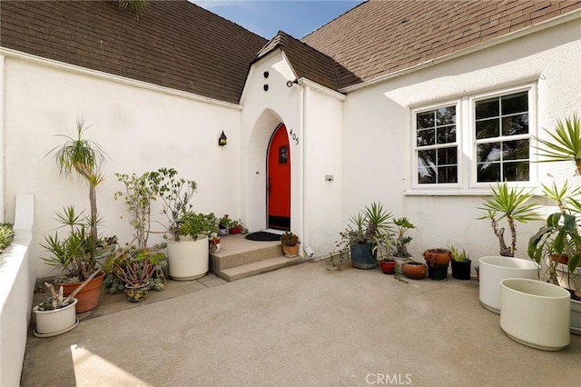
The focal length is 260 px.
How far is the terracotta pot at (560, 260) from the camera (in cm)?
330.8
